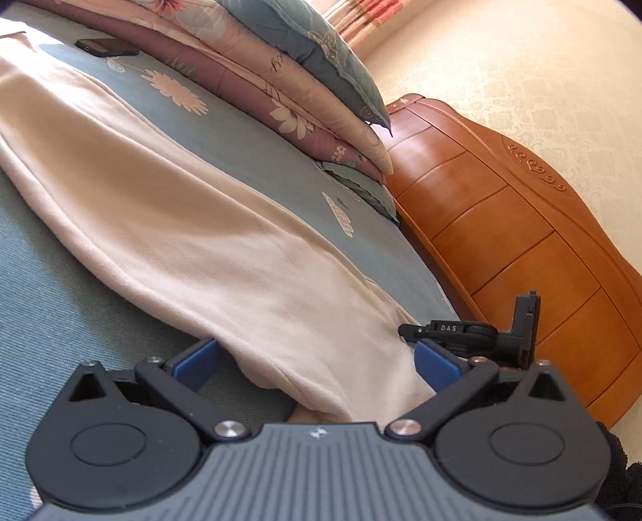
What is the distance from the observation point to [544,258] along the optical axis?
0.75 meters

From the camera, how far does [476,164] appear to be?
1.03m

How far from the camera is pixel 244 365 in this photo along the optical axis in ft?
0.54

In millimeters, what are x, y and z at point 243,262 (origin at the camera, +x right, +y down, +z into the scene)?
(-60, -7, 237)

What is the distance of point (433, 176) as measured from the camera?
110.4 cm

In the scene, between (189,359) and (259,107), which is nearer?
(189,359)

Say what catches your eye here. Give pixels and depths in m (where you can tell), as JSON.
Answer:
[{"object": "blue flower-print bedsheet", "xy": [249, 148]}, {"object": "stacked quilts", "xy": [280, 100], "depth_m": 0.692}, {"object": "dark phone", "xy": [106, 47]}]

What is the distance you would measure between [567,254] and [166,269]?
1.05 metres

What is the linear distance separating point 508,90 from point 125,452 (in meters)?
1.75

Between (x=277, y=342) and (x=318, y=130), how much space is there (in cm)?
75.9

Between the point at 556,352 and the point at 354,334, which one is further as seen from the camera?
the point at 556,352

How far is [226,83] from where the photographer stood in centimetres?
59.5

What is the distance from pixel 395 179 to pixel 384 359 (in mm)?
1060

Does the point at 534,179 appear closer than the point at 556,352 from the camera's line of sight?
No

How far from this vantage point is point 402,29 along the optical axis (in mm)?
1771

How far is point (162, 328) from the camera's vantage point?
154mm

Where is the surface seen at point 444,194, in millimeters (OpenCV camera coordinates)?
(483, -288, 1040)

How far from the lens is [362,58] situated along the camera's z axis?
1.95 meters
